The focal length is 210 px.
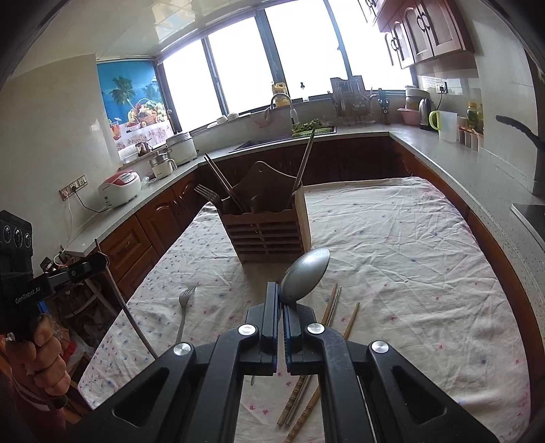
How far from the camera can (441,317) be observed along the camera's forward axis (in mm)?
215

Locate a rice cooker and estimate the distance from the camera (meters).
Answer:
(119, 187), 1.066 meters

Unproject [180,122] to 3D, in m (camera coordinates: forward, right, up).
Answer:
(2.134, -1.198, 1.383)

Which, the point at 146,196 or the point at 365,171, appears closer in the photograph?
the point at 146,196

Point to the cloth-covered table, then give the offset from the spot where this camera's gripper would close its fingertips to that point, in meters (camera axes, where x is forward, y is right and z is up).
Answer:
(408, 256), offset (0.204, 0.244, -0.005)

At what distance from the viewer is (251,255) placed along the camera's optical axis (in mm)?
421

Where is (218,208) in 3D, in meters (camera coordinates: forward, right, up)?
(0.371, -0.107, 0.046)

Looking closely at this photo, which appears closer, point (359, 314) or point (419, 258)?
point (359, 314)

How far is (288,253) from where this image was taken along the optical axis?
1.287 feet

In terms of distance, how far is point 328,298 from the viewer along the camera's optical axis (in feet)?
1.032

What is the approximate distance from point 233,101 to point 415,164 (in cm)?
194.1

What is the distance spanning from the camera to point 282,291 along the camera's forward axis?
107 millimetres

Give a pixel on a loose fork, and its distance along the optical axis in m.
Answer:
(184, 306), 0.359 m

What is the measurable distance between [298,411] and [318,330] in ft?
0.642

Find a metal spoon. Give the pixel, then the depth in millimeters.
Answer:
(304,276), 102 millimeters

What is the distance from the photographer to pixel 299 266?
0.106m

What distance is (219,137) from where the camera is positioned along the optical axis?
198.2cm

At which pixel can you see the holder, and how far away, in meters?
(268, 234), 0.376 meters

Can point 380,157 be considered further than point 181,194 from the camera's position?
No

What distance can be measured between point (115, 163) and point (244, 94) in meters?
1.443

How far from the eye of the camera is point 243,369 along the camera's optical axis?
0.068m

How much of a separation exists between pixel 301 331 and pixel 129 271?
49.34 inches
